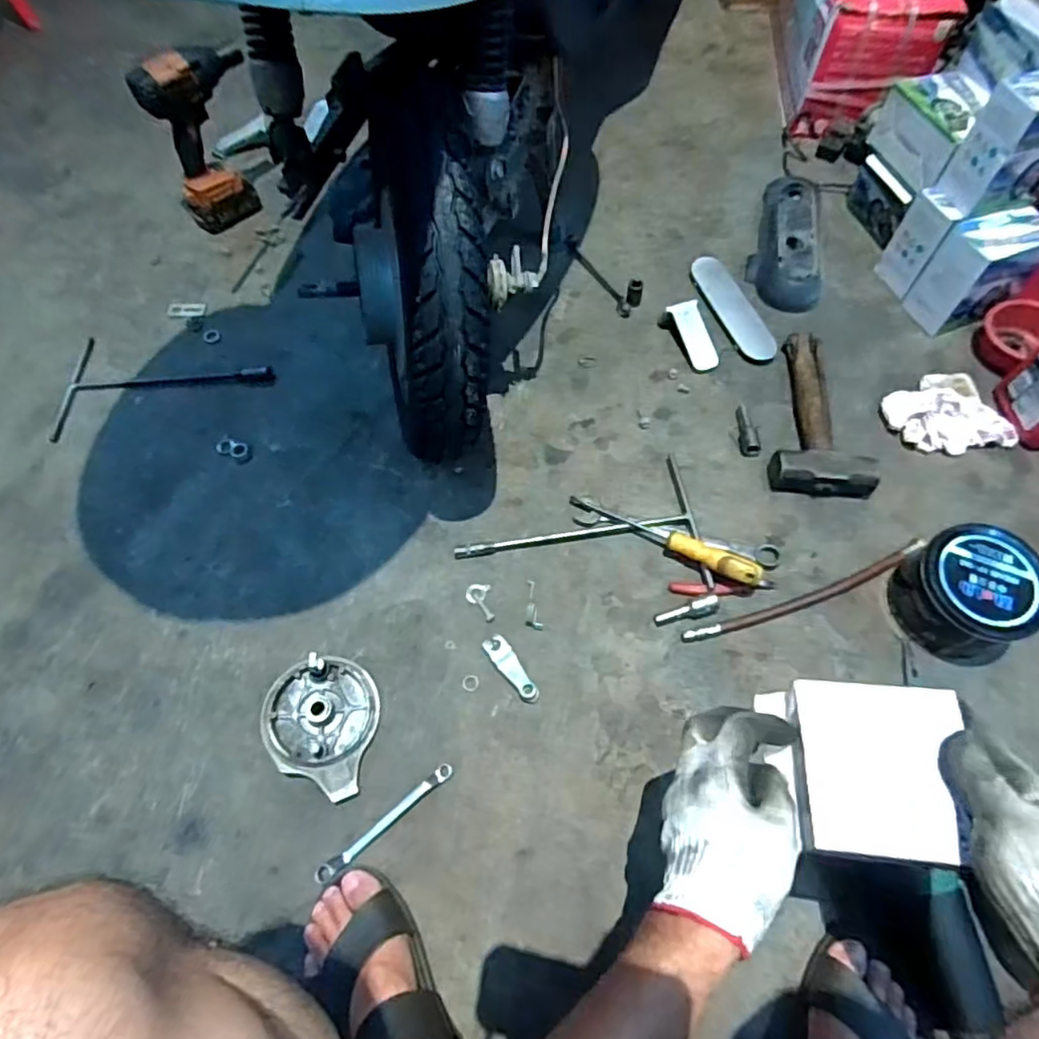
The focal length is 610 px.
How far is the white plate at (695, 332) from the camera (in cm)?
90.3
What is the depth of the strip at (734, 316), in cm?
93.6
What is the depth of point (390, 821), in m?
0.622
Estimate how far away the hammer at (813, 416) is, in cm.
82.6
